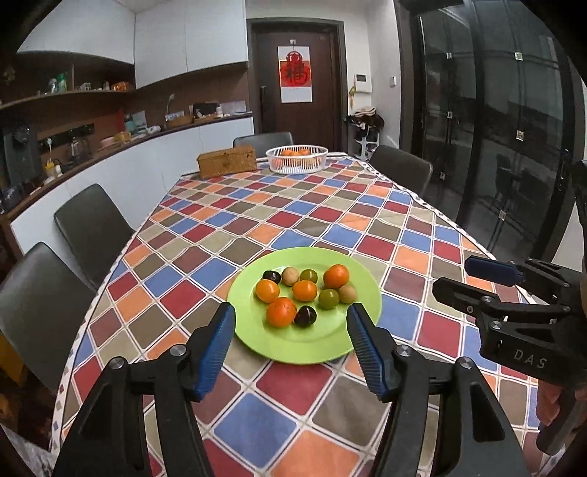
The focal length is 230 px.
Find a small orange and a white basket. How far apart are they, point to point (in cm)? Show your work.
Small orange: at (304, 290), depth ≈ 30.9 cm
White basket: at (312, 163), depth ≈ 85.8 cm
Difference in the image plane ≈ 41.0 cm
Depth difference = 85.8 - 30.9 = 54.9 cm
Straight-line distance = √(difference in the image plane² + depth difference²) = √(41.0² + 54.9²) = 68.5 cm
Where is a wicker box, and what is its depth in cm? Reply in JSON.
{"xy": [235, 159], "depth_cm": 88.7}
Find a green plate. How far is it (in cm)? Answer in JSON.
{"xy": [323, 342], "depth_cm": 25.6}
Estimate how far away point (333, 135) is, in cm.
227.7
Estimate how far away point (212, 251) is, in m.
0.45
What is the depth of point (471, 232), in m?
1.20
